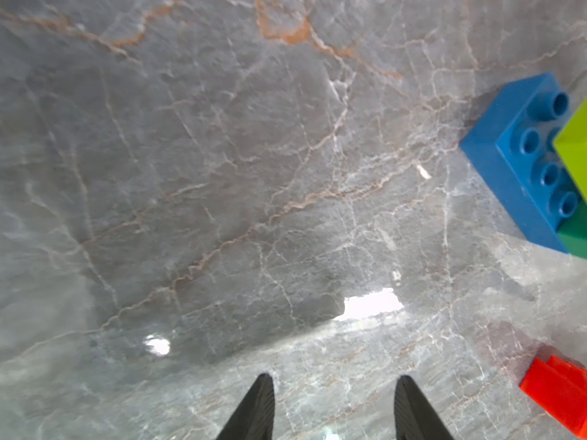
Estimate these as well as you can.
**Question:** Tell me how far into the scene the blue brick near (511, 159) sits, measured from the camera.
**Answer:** Depth: 0.096 metres.

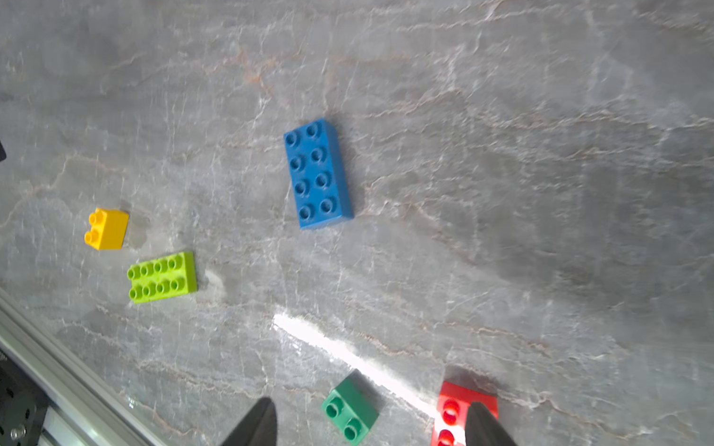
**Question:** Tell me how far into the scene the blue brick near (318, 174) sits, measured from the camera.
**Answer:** Depth: 0.208 metres.

